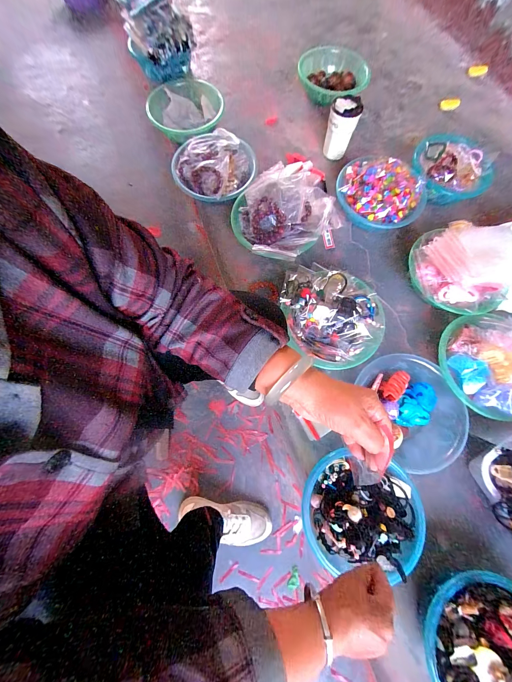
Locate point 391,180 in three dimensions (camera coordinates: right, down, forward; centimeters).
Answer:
(35.3, -41.8, 65.7)

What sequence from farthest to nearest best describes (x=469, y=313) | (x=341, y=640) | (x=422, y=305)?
(x=422, y=305), (x=469, y=313), (x=341, y=640)

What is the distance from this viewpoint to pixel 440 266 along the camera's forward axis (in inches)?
23.13

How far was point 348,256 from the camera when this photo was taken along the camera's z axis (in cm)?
75.1

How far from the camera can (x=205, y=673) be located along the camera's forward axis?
21.8cm

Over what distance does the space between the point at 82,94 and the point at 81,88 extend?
0.120 ft

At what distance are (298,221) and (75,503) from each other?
649mm

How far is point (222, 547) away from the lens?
26.88 inches

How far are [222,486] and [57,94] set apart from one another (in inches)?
78.20

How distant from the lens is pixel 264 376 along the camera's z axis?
0.925 ft

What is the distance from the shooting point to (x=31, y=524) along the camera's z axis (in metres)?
0.196

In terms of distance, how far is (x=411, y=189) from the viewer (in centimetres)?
65.9

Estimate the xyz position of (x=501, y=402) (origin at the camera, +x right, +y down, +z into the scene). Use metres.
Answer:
(0.501, 0.125, 0.515)

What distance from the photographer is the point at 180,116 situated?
0.853 metres

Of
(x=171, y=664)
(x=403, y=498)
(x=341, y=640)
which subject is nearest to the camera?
(x=171, y=664)

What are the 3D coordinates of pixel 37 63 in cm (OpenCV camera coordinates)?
(-117.3, -149.0, 135.4)

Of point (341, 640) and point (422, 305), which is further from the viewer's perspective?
point (422, 305)

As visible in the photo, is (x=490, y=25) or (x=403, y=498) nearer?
(x=403, y=498)

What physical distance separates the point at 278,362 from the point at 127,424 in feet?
0.550

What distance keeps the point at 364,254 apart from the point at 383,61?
33.15 inches

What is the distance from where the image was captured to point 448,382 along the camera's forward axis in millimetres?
554

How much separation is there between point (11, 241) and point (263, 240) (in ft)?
1.860

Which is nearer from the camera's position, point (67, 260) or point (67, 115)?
point (67, 260)
